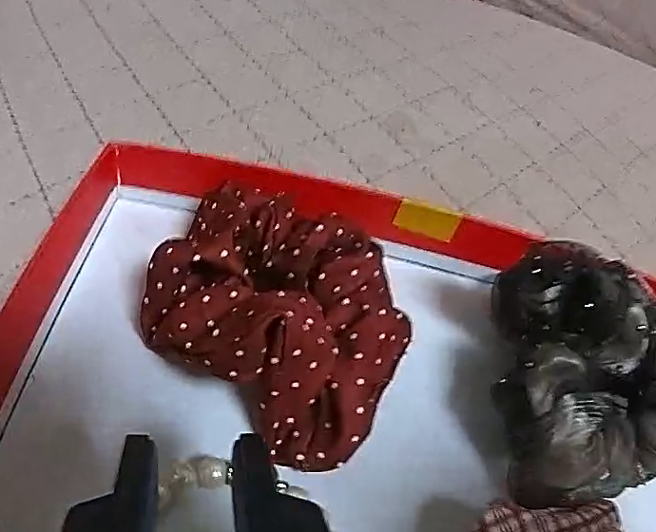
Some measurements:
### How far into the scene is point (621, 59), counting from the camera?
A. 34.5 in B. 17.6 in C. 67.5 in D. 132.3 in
B. 17.6 in

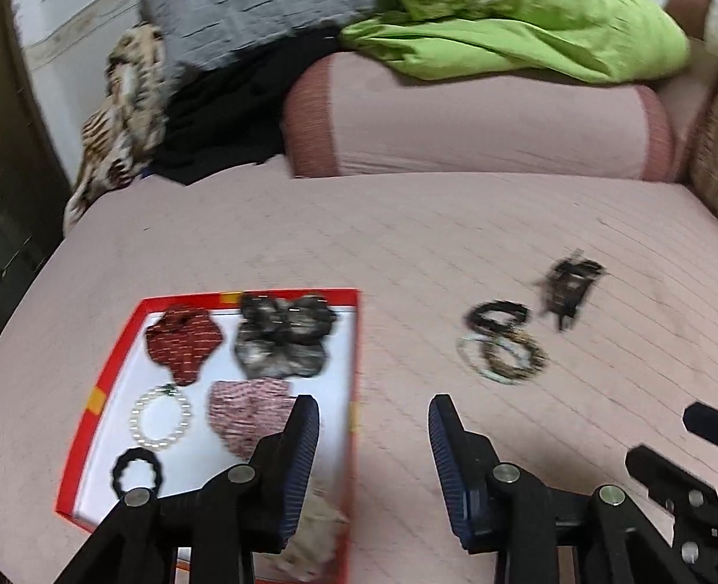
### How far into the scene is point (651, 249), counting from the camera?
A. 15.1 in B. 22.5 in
A. 15.1 in

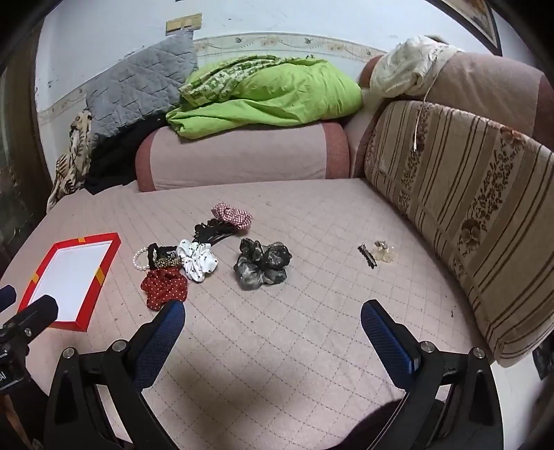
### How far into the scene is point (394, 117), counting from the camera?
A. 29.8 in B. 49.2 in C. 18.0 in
C. 18.0 in

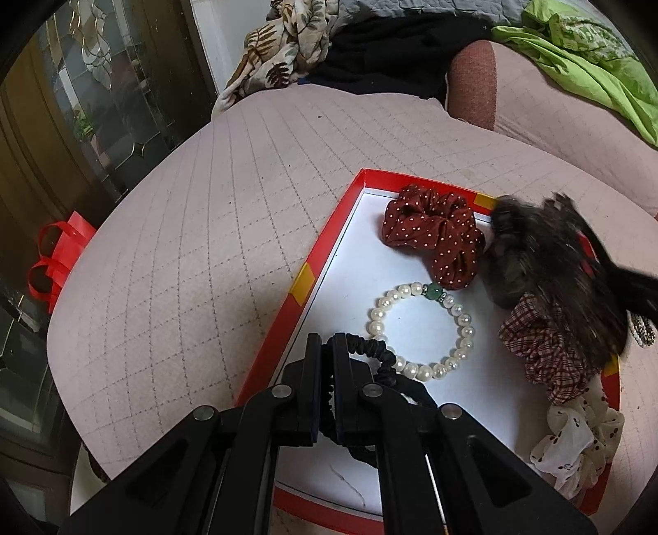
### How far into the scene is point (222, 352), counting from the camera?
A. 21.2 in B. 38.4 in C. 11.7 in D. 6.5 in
D. 6.5 in

